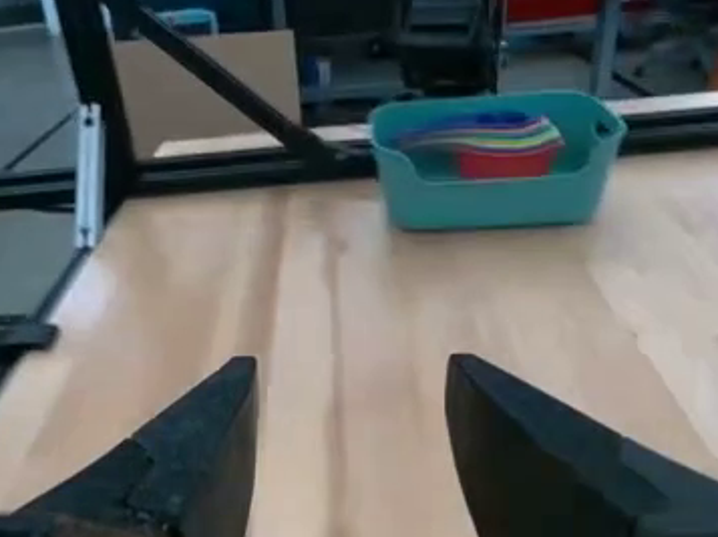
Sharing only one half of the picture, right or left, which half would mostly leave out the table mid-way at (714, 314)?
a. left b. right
a
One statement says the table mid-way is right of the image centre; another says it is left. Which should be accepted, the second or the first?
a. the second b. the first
b
